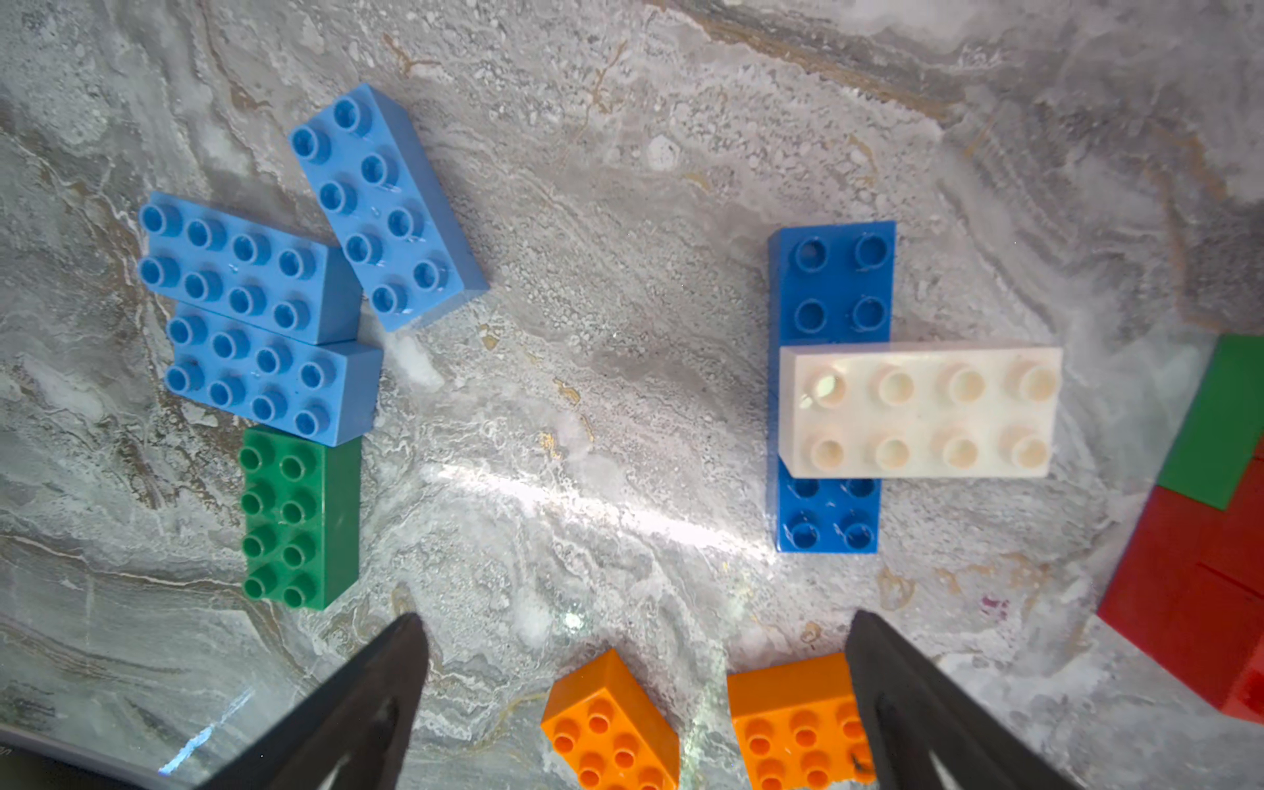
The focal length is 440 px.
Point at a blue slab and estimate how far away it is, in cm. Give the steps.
Position in the image: (252, 272)
Endpoints: (234, 317), (263, 225)
Size in pixels = sqrt((263 - 234)**2 + (317 - 225)**2) = 96 px
Real size ~ 3.0 cm
Depth = focal length * real size / size in pixels = 440 * 3.0 / 96 = 13.8 cm
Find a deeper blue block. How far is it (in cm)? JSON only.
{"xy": [357, 146], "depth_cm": 13.7}
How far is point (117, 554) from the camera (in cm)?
19.9
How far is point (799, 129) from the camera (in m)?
0.14
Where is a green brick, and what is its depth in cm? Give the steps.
Position in the image: (300, 498)
Endpoints: (296, 608), (300, 438)
Size in pixels = sqrt((300 - 296)**2 + (608 - 438)**2) = 170 px
Real size ~ 6.2 cm
Depth = focal length * real size / size in pixels = 440 * 6.2 / 170 = 16.0 cm
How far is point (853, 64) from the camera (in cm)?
13.6
